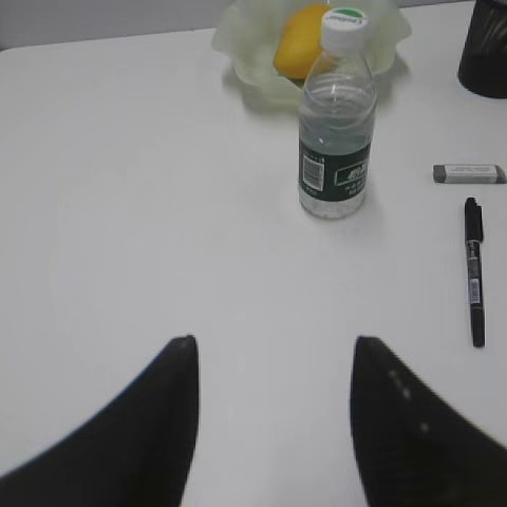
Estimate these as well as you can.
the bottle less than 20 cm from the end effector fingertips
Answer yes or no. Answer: No.
